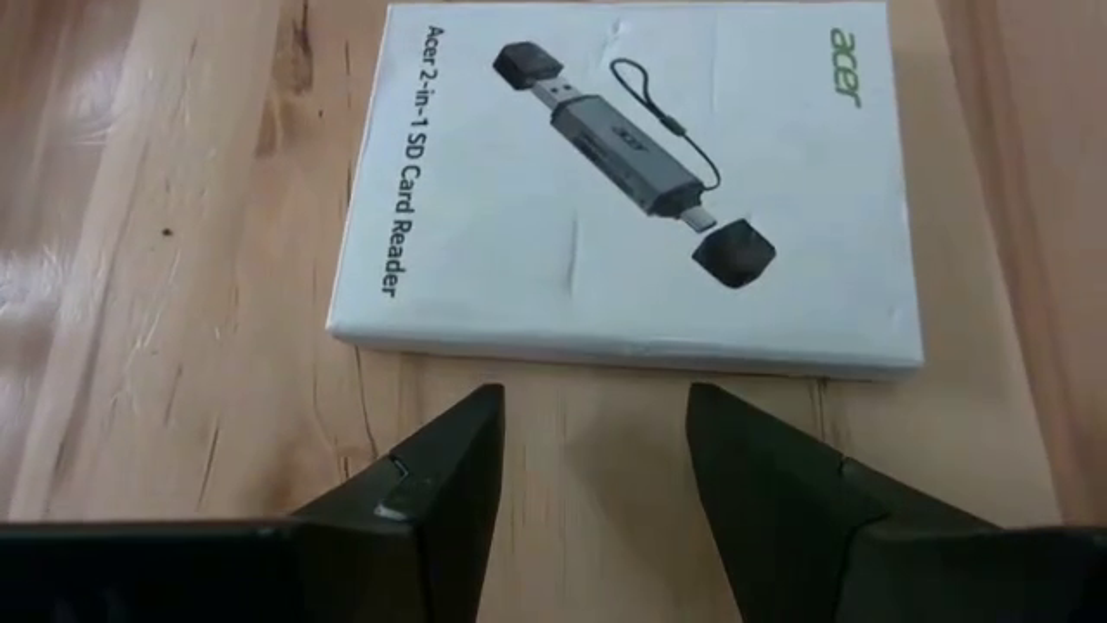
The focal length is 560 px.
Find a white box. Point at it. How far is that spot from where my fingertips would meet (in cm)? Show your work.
Where the fingertips would meet: at (609, 414), depth ~ 11.0 cm
White box: at (537, 274), depth ~ 10.6 cm
Forward = object depth - fingertip depth = 10.6 - 11.0 = -0.4 cm
Right of the fingertips ~ -1.4 cm
Down from the fingertips ~ -2.7 cm
Total distance = sqrt(forward**2 + right**2 + down**2) = sqrt((-0.4)**2 + (-1.4)**2 + (-2.7)**2) = 3.1 cm
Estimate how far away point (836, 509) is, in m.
0.060
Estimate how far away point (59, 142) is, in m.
0.150
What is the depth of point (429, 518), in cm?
6.3
